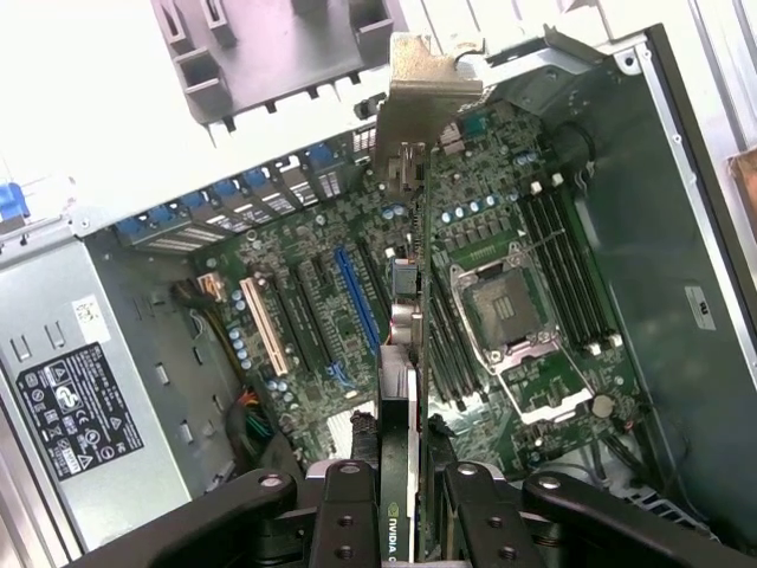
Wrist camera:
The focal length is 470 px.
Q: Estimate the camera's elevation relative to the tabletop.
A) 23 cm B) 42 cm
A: B)
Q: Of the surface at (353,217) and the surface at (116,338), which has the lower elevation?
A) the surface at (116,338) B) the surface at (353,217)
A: B)
